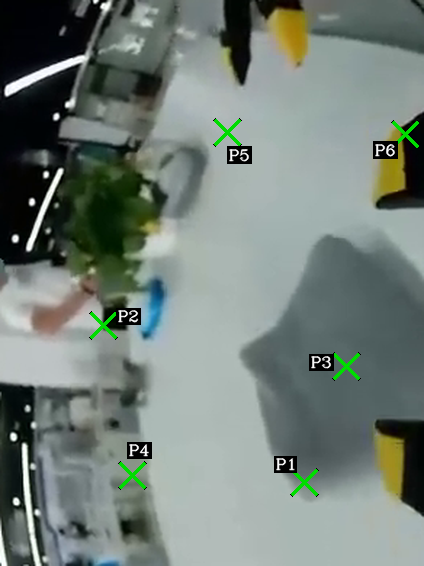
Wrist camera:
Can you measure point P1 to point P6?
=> About 0.271 m
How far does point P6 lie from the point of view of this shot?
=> About 0.077 m
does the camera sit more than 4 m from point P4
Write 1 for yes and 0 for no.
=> 0
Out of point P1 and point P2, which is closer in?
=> Point P1
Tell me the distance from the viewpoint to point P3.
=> About 0.228 m
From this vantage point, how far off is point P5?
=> About 0.615 m
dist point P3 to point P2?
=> About 1.670 m
